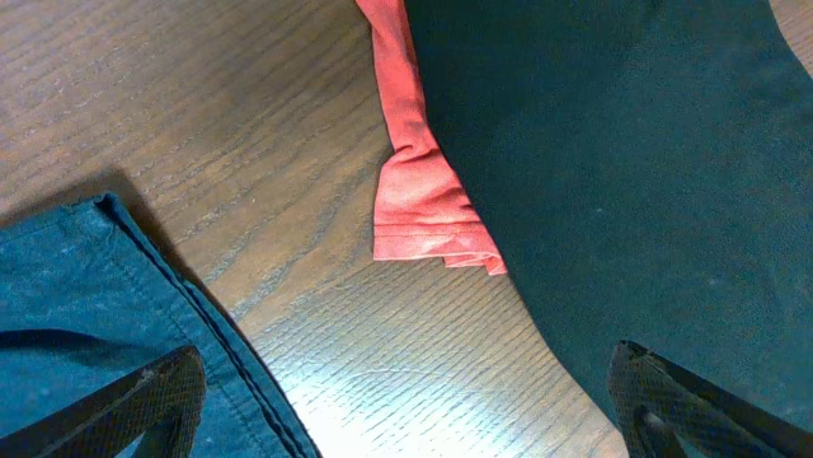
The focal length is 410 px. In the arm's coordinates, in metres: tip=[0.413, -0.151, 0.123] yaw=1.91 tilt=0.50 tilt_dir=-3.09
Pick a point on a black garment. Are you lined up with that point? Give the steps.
Black garment: pixel (619, 108)
Where the gripper would land: (367, 302)
Error right in the picture ≈ 0.146 m
Error up in the picture ≈ 0.112 m
Picture right, in the arm's axes = (cos(yaw), sin(yaw)) = (cos(1.91), sin(1.91)) = (-0.333, 0.943)
Picture up, in the arm's axes = (-sin(yaw), cos(yaw)) = (-0.943, -0.333)
Move = error right * picture right + error up * picture up = 0.146 * (-0.333, 0.943) + 0.112 * (-0.943, -0.333) = (-0.154, 0.100) m
New position = tip + move = (0.413, -0.151) + (-0.154, 0.100) = (0.259, -0.051) m
Length of the move = sqrt((-0.154)^2 + 0.100^2) = 0.184 m
Lined up (within 0.02 m)? 0.184 >= 0.02, so no
